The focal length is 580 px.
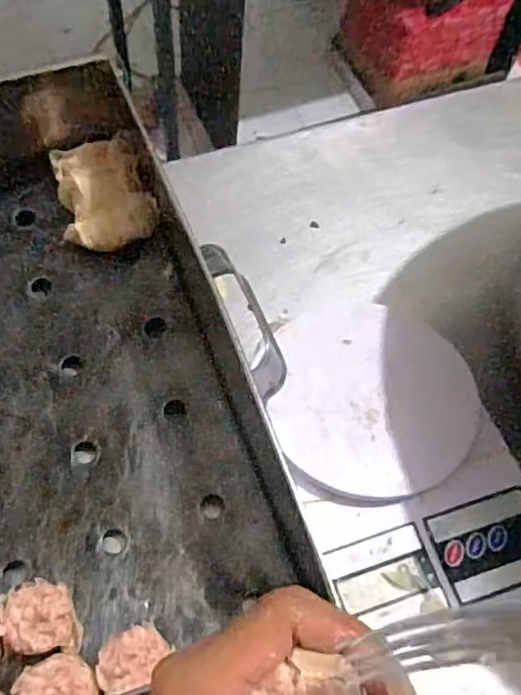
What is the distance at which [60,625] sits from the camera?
0.28 meters

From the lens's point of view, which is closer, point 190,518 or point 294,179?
point 190,518

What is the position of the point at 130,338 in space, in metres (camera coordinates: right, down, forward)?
(-0.092, -0.003, 0.410)

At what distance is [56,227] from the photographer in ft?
1.49

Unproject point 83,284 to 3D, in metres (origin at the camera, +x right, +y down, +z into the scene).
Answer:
(-0.130, -0.043, 0.432)

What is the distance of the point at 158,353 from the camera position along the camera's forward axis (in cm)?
40.3

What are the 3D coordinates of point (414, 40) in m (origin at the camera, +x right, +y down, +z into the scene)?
(0.372, -0.742, 1.706)

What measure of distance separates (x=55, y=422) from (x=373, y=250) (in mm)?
276

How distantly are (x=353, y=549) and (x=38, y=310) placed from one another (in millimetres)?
274

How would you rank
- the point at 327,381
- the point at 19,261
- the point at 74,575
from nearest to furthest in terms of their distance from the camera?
1. the point at 74,575
2. the point at 327,381
3. the point at 19,261

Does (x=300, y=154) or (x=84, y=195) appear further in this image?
(x=300, y=154)

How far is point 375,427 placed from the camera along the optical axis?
363 mm

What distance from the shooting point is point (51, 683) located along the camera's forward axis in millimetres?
263

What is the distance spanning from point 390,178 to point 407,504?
0.29 m

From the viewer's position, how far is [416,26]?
169.2 cm

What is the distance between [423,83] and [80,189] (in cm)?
150.9

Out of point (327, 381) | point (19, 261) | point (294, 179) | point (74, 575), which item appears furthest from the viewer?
point (294, 179)

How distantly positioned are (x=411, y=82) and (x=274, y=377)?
1.60 meters

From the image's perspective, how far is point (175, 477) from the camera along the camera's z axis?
36.0 cm

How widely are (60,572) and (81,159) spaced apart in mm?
296

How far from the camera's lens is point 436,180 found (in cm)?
53.2

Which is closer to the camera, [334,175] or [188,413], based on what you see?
[188,413]

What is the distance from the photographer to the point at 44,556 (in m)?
0.33
